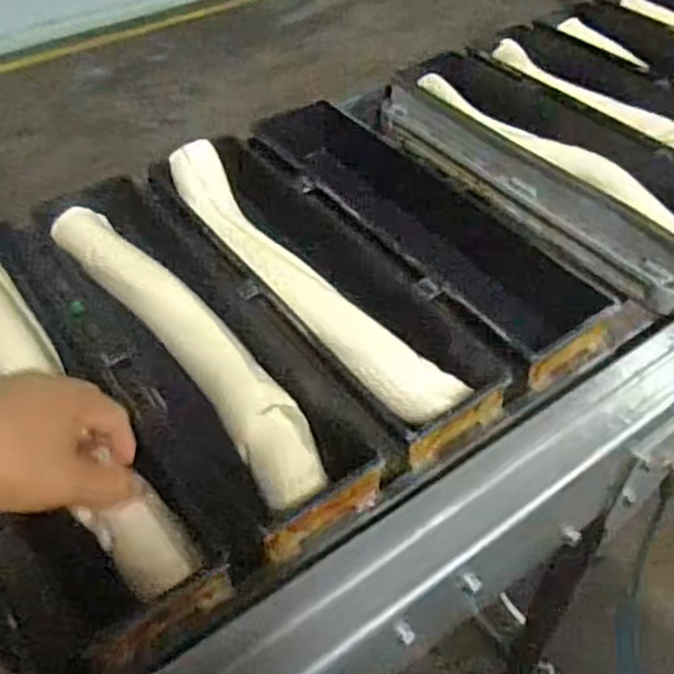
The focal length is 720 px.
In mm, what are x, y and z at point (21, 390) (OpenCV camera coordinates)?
(-170, 29, 387)

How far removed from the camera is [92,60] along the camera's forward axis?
2.598m

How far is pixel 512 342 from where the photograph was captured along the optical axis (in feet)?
1.681

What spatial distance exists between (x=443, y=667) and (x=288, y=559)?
0.886 metres

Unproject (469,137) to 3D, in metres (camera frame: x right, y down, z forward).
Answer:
(0.136, -0.204, 0.738)

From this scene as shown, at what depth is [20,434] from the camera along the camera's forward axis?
37.9 centimetres

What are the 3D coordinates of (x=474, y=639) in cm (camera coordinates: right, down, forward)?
(23.0, 50.4, 120.2)

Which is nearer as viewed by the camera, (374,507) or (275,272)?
(374,507)

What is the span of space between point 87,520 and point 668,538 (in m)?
1.023

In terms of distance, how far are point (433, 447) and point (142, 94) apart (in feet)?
8.155

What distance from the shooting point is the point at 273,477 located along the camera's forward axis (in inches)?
18.10

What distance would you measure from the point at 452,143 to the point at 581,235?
0.179 meters

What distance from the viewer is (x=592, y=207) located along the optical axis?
0.647 meters

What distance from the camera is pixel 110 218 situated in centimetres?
68.2

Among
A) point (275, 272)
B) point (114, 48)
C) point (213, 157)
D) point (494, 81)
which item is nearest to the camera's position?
point (275, 272)

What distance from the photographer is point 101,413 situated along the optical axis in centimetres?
42.0

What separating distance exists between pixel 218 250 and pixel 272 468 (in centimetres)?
21.3

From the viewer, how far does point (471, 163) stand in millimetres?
739

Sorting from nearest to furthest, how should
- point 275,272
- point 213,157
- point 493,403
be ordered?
point 493,403, point 275,272, point 213,157

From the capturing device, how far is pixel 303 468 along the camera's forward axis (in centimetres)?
46.3

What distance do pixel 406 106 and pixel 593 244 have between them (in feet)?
0.898

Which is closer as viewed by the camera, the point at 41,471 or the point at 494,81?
the point at 41,471
